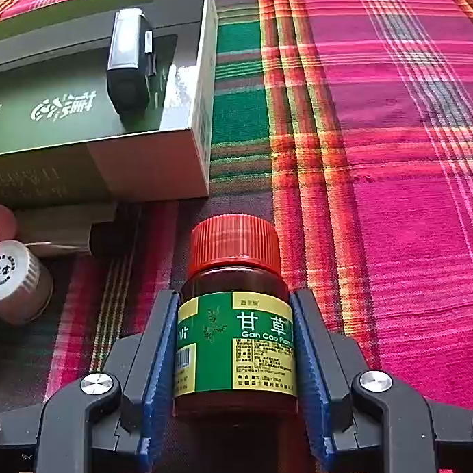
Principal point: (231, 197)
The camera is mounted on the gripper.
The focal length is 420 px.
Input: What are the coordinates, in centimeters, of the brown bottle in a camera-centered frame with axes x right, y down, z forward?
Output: (0.1, 3.1, 9.6)
